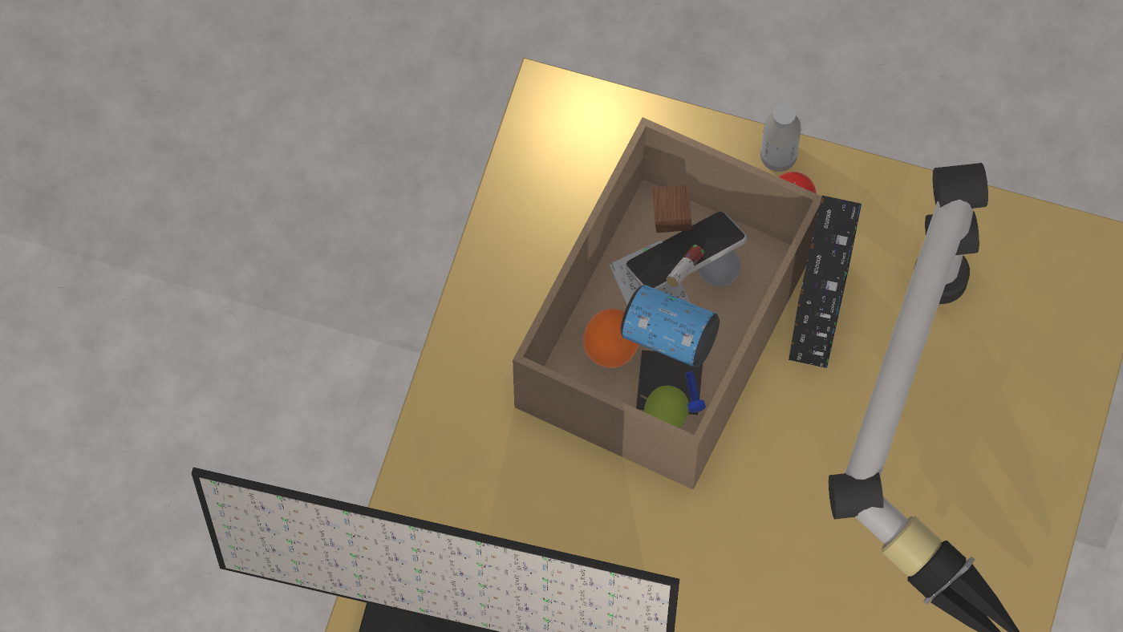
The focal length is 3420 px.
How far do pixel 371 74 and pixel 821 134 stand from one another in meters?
0.736

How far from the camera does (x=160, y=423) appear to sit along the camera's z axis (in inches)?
209.50

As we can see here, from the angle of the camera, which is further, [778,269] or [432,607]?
[778,269]

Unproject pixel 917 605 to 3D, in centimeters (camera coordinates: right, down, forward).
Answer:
(45.7, 37.2, 438.7)

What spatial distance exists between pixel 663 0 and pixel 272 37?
2.110 feet

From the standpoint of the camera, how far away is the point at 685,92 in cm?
553.7

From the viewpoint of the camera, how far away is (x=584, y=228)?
14.442 ft

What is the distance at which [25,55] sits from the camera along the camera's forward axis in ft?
18.252

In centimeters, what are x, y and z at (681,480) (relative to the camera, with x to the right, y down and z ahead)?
(15.6, 21.3, 443.5)

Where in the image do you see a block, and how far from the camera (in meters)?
(672, 208), 4.453 meters

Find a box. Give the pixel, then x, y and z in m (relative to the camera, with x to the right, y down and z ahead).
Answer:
(824, 281), at (0.333, -0.044, 4.336)

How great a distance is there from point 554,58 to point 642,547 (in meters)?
1.356

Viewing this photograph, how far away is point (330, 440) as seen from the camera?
17.423ft

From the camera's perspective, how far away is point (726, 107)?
18.133 ft

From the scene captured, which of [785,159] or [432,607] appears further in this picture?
[785,159]

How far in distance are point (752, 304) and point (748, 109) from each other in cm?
103.5

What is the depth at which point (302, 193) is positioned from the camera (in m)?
5.470

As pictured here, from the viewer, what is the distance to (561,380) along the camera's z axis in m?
4.323
